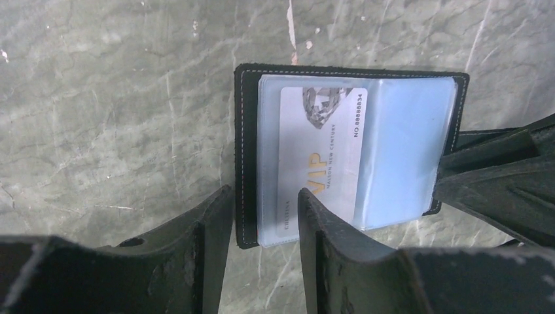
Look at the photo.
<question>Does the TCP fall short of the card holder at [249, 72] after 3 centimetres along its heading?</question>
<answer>Yes</answer>
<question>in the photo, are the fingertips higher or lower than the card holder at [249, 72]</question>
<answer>Lower</answer>
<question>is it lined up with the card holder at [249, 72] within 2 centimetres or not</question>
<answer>No</answer>
